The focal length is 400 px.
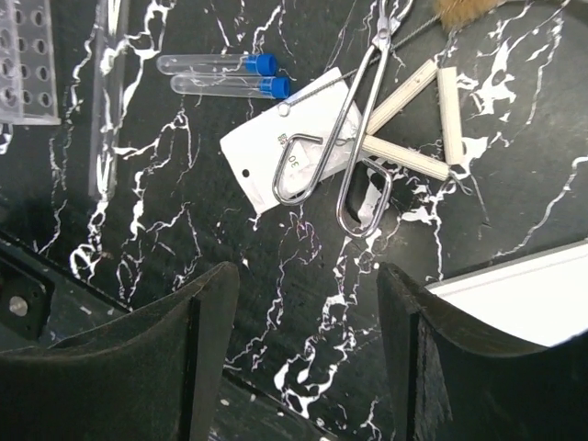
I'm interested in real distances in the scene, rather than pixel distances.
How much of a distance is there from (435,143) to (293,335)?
0.174m

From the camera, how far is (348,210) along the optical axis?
0.267 meters

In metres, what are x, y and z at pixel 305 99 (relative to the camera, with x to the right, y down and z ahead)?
(0.008, -0.078, 0.258)

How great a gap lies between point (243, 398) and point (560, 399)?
334mm

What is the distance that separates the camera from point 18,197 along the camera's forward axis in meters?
0.365

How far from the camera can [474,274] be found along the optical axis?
0.244 metres

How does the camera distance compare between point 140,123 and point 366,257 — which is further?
point 140,123

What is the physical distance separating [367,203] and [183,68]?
15.4cm

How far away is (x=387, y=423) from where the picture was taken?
295 millimetres

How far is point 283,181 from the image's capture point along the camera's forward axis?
274 millimetres

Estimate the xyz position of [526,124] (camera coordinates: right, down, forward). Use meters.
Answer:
(0.134, -0.056, 0.219)

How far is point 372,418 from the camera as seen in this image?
0.980 ft

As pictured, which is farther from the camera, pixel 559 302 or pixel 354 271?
pixel 354 271

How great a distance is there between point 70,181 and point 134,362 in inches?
12.56

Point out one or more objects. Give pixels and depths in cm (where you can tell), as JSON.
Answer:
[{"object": "white triangle", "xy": [418, 120], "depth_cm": 23.9}, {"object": "glass tube", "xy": [105, 102]}, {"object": "white card", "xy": [294, 165], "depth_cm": 26.7}]

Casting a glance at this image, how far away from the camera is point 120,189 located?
326 millimetres

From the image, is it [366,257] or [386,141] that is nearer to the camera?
[386,141]

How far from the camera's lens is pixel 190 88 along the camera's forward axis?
0.920ft
